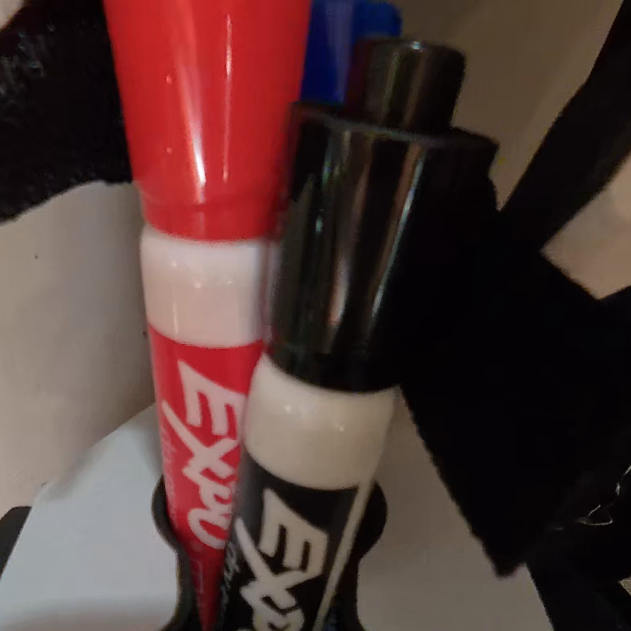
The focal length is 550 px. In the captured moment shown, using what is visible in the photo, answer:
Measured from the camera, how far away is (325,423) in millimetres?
57

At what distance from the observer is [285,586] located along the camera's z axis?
0.065 metres

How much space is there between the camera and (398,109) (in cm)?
5.1

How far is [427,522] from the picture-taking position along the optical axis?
0.087 m

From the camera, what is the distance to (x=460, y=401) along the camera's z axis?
0.176ft

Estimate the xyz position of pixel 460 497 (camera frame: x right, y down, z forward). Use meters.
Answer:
(0.014, 0.018, 0.052)

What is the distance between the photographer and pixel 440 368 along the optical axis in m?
0.056

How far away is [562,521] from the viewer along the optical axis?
27.8 cm

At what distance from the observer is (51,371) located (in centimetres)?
12.8

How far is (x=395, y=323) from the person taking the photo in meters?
0.054
